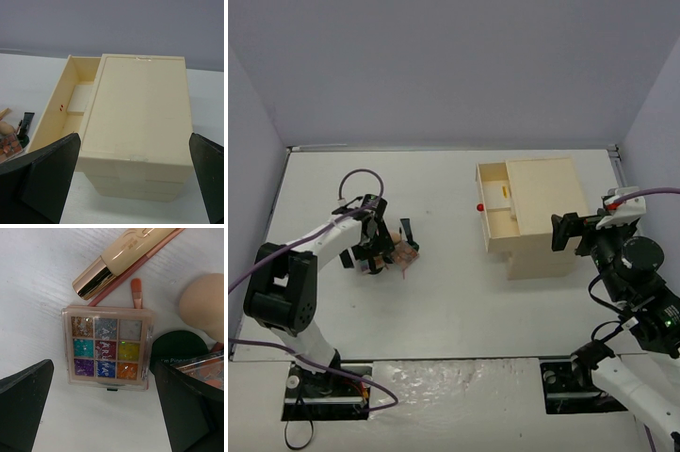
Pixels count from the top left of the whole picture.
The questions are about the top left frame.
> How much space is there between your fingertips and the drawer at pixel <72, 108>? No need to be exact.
252 millimeters
